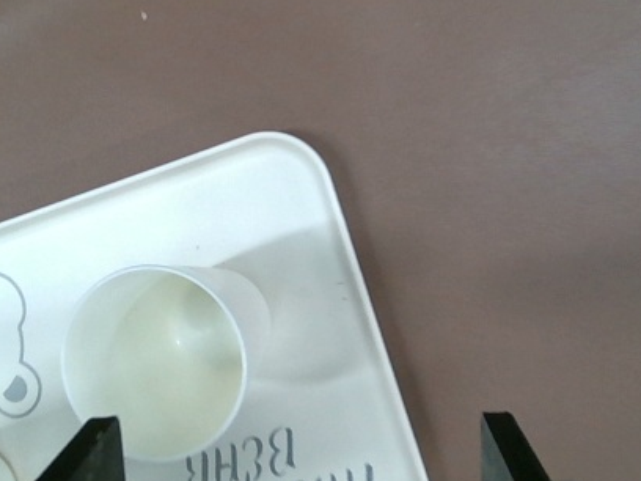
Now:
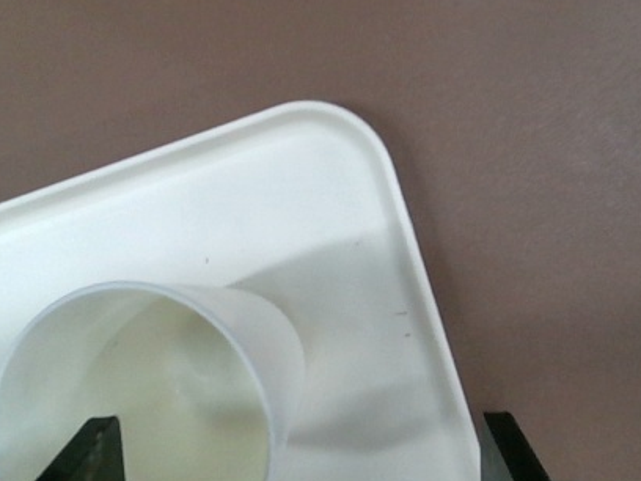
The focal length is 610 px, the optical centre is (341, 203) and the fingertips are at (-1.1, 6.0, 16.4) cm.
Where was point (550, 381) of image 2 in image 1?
[445, 328]
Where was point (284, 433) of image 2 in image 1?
[256, 368]
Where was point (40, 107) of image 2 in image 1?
[66, 134]
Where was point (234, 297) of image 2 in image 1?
[219, 274]
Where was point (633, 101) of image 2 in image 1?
[502, 128]
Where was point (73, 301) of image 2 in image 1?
[108, 281]
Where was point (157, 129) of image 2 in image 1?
[157, 149]
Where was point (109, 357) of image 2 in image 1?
[130, 320]
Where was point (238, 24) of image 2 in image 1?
[215, 71]
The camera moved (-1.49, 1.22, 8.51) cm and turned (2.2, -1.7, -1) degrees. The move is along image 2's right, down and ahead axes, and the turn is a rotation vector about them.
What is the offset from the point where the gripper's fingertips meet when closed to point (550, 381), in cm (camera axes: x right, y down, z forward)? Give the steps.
In image 1: (445, 328)
Lens distortion: small
Without the rotation = (445, 328) rotated by (-2.2, 1.7, 1) degrees = (462, 355)
Shift in x = 462 - 550 = -88 px
Pixels from centre = 462 - 341 = 121 px
Depth = (focal length × move right - pixels from centre × move ahead) / shift = (610 × (-1.49) - 121 × 8.51) / (-88) = (-908.9 - 1029.71) / (-88) = -1938.61 / (-88) = 22.0 cm
Right of the camera = (x - centre x) × depth / focal length = (550 - 341) × 22.0 / 610 = 7.5 cm
Down from the camera = (y - centre y) × depth / focal length = (381 - 203) × 22.0 / 610 = 6.4 cm
From the fingertips = (right, down, depth) - fingertips = (7.5, 6.4, 22.0) - (-1.1, 6.0, 16.4) = (8.6, 0.4, 5.6) cm
If I closed now, would that point be between the fingertips? no
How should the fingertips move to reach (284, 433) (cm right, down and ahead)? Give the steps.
In image 1: (256, 368)
Lens distortion: small
Without the rotation = (256, 368) rotated by (-2.2, 1.7, 1) degrees = (270, 391)
Shift in y = 391 - 433 = -42 px
Pixels from centre = 391 - 203 = 188 px
Depth = (focal length × move down - pixels from centre × move ahead) / shift = (610 × 1.22 - 188 × 8.51) / (-42) = (744.2 - 1599.88) / (-42) = -855.68 / (-42) = 20.4 cm
Right of the camera = (x - centre x) × depth / focal length = (284 - 341) × 20.4 / 610 = -1.9 cm
Down from the camera = (y - centre y) × depth / focal length = (433 - 203) × 20.4 / 610 = 7.7 cm
From the fingertips = (right, down, depth) - fingertips = (-1.9, 7.7, 20.4) - (-1.1, 6.0, 16.4) = (-0.8, 1.7, 4.0) cm
If I closed now, would that point be between the fingertips? no
